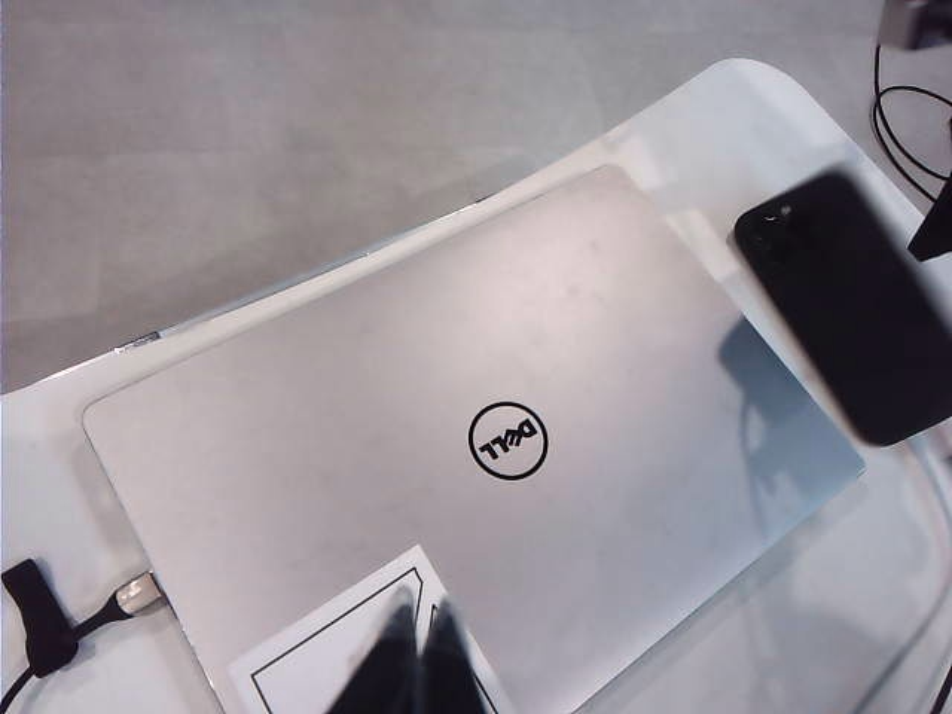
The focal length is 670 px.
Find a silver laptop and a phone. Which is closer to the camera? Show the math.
Silver laptop: pixel (540, 402), depth ≈ 34.6 cm
Phone: pixel (814, 244), depth ≈ 43.5 cm
Depths: 34.6 < 43.5
Closer: silver laptop
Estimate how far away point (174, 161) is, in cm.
118.7
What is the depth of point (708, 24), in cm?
158.8
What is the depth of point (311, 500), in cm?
30.6
